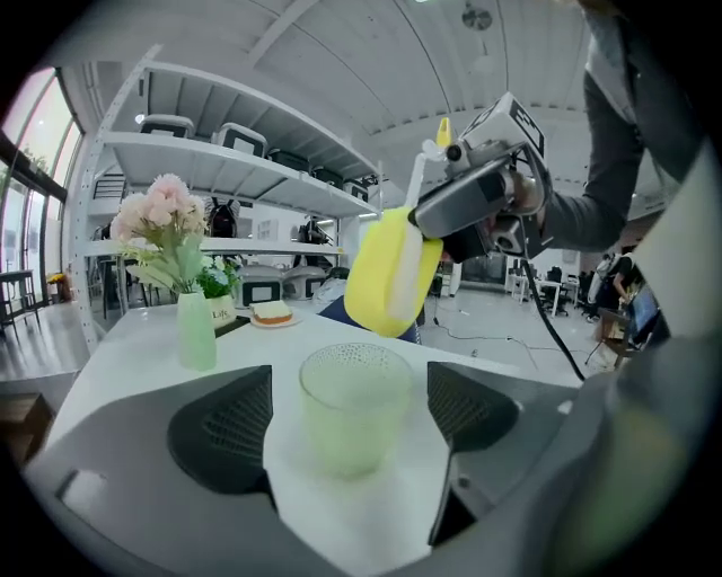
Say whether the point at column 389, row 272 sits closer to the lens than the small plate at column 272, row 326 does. yes
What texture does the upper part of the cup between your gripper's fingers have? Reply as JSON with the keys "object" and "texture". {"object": "cup", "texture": "bumpy, dotted"}
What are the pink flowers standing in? A pale green vase
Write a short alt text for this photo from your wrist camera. A gripper reaches around a pale green cup on a white table while a second gripper holds a yellow and white object with a thin handle above it.
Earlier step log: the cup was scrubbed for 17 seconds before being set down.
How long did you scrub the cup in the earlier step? 17 seconds
